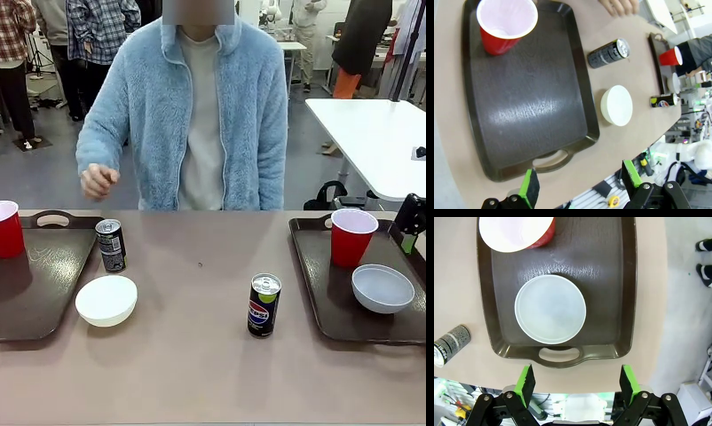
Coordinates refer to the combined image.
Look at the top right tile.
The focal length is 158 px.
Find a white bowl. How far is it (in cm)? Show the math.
Position in the image: (617, 106)
Opposite edges: (616, 84), (616, 125)
Span in pixels = 125 - 84 = 41 px
Real span: about 11.1 cm
Depth = focal length * real span / span in pixels = 158 * 11.1 / 41 = 42.8 cm
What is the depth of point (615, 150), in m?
0.450
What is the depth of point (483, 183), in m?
0.258
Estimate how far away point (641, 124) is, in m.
0.525
